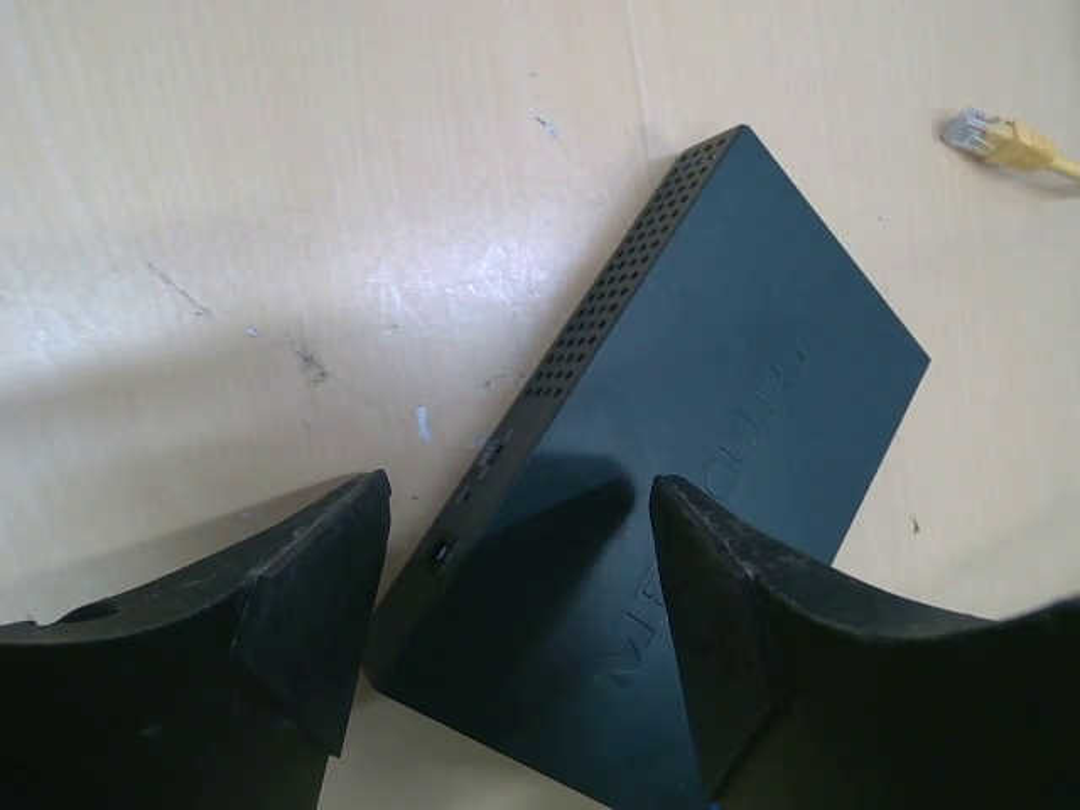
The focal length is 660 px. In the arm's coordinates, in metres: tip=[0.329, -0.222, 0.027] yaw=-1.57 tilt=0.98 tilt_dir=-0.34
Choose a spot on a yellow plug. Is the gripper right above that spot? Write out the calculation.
Yellow plug: at (996, 139)
Spot straight below the gripper: (518, 486)
Error right in the image ~ 0.186 m
Error up in the image ~ 0.115 m
Image right, in the arm's axes = (cos(yaw), sin(yaw)) = (cos(-1.57), sin(-1.57)) = (0.001, -1.000)
Image up, in the arm's axes = (-sin(yaw), cos(yaw)) = (1.000, 0.001)
Move = error right * image right + error up * image up = 0.186 * (0.001, -1.000) + 0.115 * (1.000, 0.001) = (0.115, -0.186) m
Target = tip + move = (0.329, -0.222) + (0.115, -0.186) = (0.444, -0.408) m
Distance to move = sqrt(0.115**2 + (-0.186)**2) = 0.219 m
Lined up (within 0.02 m)? 0.219 >= 0.02, so no
